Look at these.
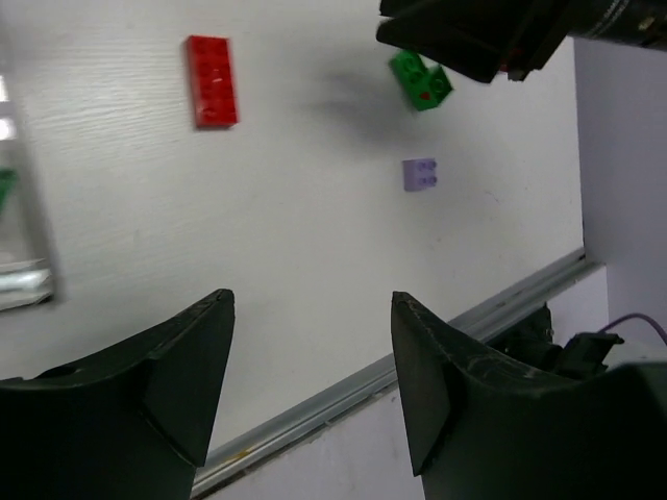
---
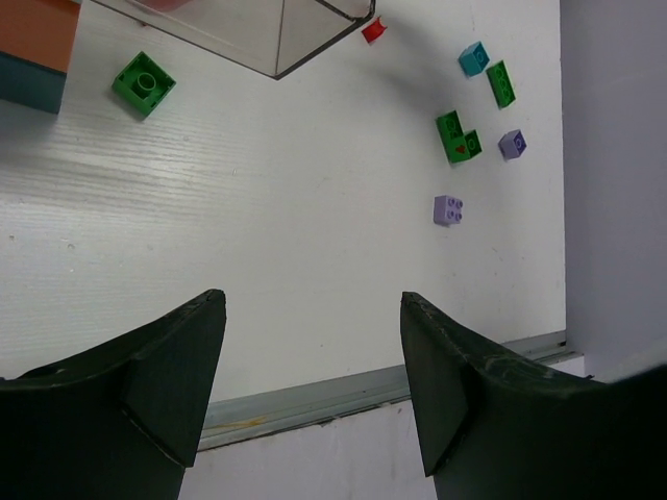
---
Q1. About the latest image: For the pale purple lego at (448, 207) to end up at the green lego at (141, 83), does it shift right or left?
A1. left

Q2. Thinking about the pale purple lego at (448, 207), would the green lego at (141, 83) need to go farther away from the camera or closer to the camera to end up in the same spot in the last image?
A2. farther

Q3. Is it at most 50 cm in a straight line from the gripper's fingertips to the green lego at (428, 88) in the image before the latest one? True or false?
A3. true

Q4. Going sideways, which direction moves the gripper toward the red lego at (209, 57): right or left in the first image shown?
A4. left

